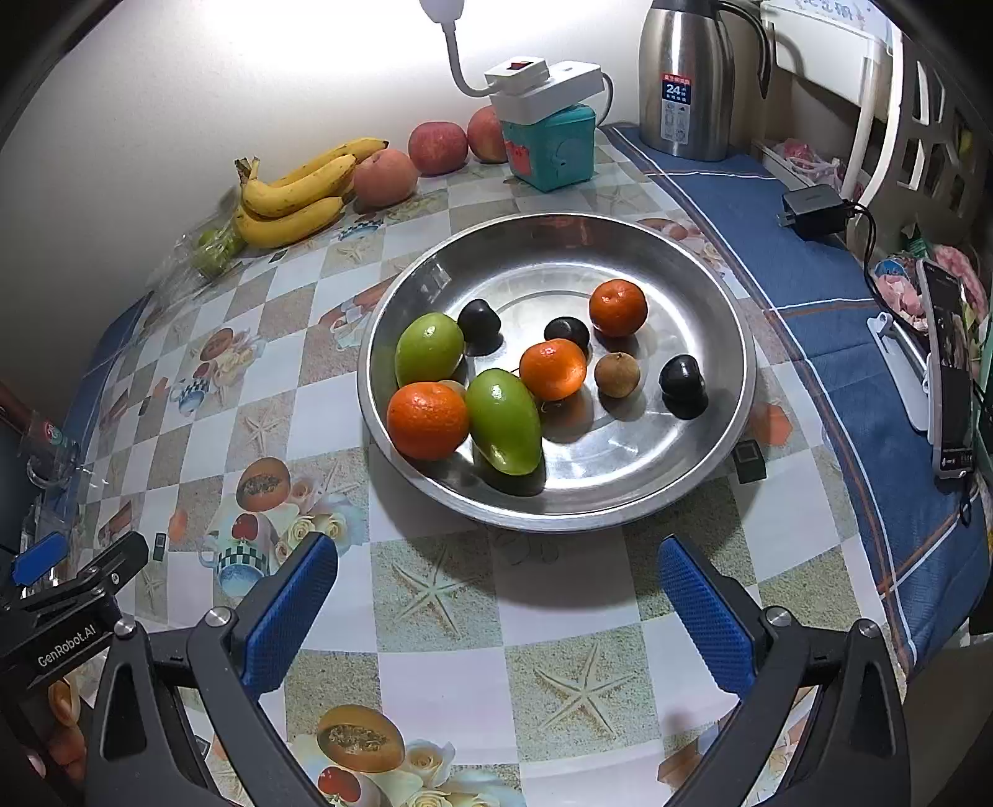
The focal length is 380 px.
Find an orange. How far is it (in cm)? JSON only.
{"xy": [426, 413], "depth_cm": 16.9}
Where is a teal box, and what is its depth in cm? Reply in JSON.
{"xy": [550, 153], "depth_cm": 28.6}
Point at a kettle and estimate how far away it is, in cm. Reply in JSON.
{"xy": [687, 127], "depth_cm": 31.0}
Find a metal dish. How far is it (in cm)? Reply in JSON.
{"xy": [619, 460], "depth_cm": 19.4}
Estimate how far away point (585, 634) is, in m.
0.156
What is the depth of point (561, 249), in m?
0.263
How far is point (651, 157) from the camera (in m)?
0.349
